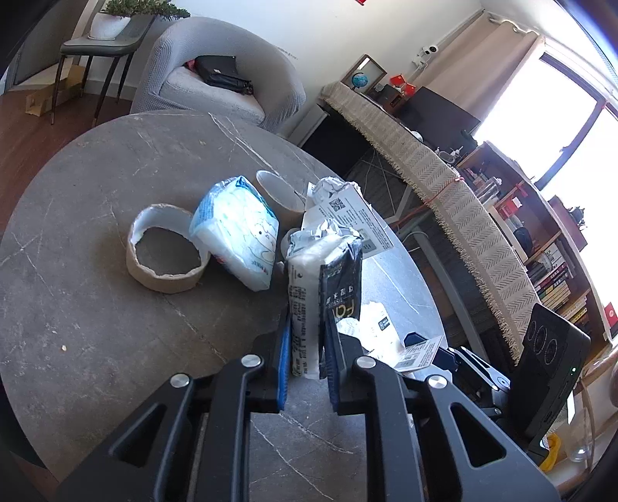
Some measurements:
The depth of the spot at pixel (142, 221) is 4.3 in.
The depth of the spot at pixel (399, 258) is 13.7 in.
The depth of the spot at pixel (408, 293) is 11.6 in.
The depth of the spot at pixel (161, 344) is 3.7 in.
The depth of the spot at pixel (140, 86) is 21.8 in.
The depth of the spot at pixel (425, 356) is 6.2 in.
